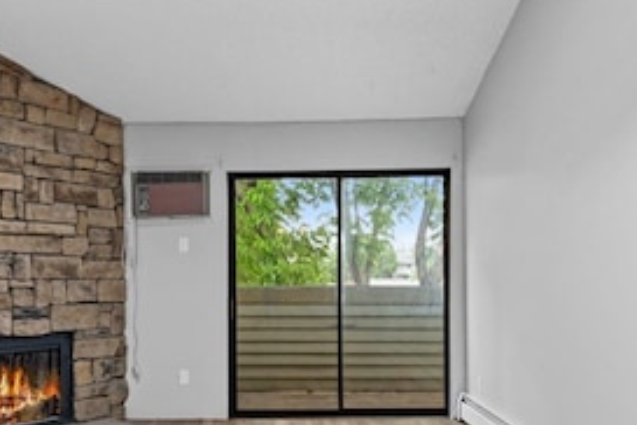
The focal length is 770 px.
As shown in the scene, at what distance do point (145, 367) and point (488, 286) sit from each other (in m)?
2.63

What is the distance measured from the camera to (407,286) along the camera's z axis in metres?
6.19

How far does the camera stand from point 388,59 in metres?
5.25

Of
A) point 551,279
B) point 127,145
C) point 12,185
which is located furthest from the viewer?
point 127,145

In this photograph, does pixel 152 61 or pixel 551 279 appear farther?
pixel 152 61

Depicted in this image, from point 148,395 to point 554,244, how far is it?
10.8ft

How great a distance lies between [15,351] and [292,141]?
2.60m

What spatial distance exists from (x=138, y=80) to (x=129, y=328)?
1.90 m

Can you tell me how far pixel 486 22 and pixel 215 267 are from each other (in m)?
2.62

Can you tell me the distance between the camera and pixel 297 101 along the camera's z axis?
5727mm

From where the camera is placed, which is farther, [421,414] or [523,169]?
[421,414]

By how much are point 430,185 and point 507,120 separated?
4.45ft

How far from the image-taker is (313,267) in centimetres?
614

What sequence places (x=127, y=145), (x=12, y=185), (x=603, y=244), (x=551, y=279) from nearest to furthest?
(x=603, y=244) → (x=551, y=279) → (x=12, y=185) → (x=127, y=145)

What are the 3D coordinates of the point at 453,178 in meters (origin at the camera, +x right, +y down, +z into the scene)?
(1.03, -0.25, 6.19)

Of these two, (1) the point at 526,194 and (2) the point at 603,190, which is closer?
(2) the point at 603,190

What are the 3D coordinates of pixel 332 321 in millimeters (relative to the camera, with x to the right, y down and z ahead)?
(95, 866, 6115)

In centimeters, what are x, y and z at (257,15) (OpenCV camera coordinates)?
(-38, -117, 469)

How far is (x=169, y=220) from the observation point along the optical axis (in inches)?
234

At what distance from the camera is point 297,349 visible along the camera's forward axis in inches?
240

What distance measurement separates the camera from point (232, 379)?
19.6 feet

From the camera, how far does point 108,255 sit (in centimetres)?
571

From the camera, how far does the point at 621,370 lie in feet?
10.7
